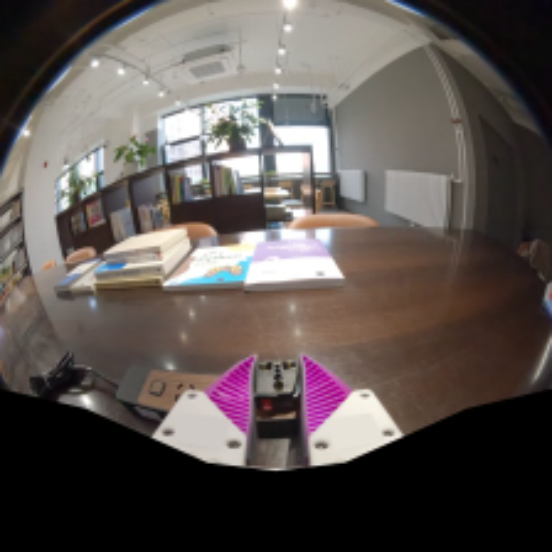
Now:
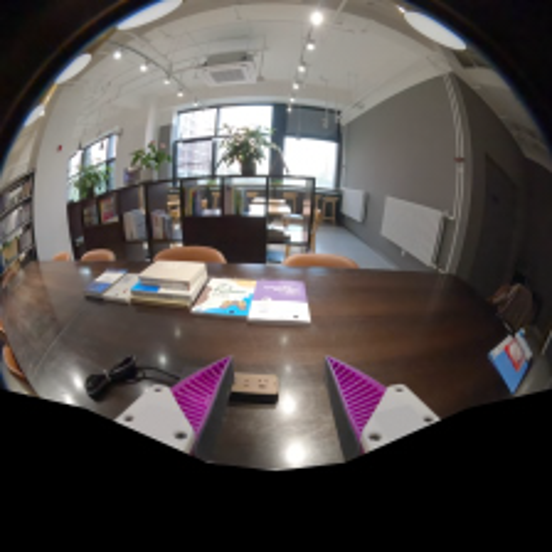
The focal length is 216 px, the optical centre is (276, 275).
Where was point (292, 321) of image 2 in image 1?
[315, 280]
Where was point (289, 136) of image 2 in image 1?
[278, 126]
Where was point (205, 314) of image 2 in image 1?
[184, 287]
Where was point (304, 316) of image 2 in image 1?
[333, 273]
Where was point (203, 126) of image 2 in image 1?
[189, 129]
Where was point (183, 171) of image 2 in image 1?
hidden
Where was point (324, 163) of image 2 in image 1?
[316, 149]
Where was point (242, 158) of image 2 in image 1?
[230, 137]
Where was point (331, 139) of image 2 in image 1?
[321, 124]
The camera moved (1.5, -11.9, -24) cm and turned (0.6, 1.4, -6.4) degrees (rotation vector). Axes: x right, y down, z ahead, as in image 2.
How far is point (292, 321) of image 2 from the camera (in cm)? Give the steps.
Match in image 1: (315, 280)
Lens distortion: small
Without the rotation = (315, 280) rotated by (-0.6, -1.4, 6.4) degrees = (309, 286)
Disparity in y = 286 - 321 = -35 px
Pixels from centre = 286 - 275 = 11 px
Depth = (focal length × move down - pixels from centre × move ahead) / disparity = (216 × (-11.9) - 11 × (-24)) / (-35) = (-2570.4 - (-264)) / (-35) = -2306.4 / (-35) = 65.9 cm
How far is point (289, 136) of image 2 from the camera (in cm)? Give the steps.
Match in image 1: (278, 126)
Lens distortion: too large to triangulate
Depth ≈ 531.5 cm
